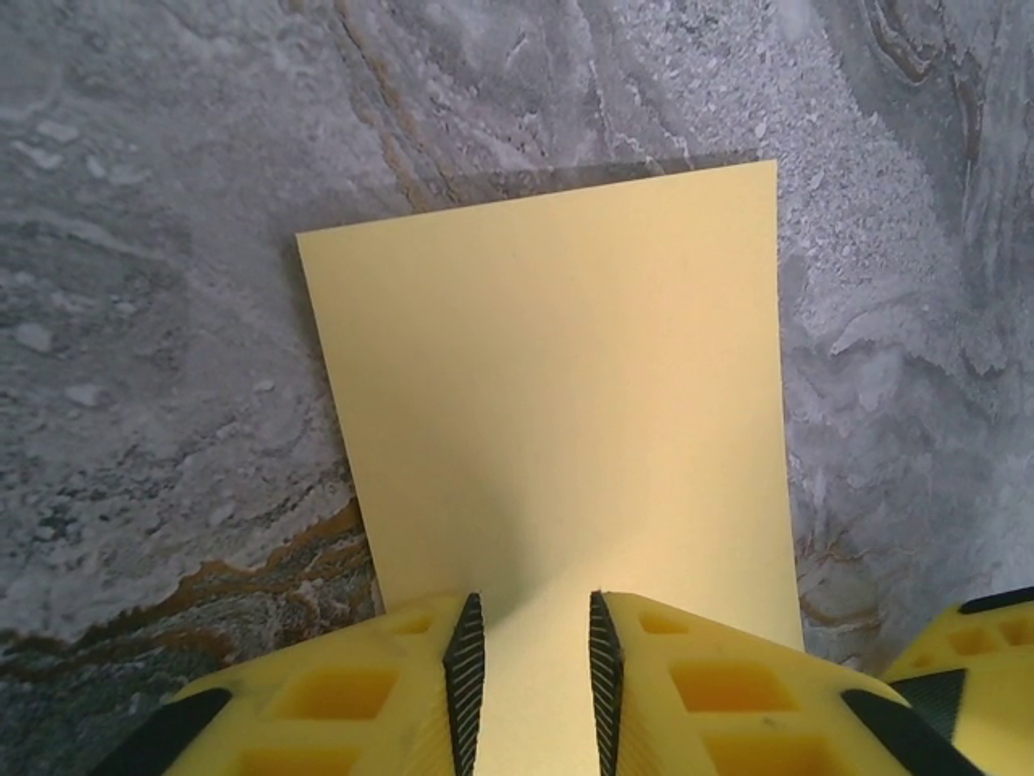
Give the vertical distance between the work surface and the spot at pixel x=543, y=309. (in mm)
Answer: 0 mm.
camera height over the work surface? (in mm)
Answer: 78 mm.
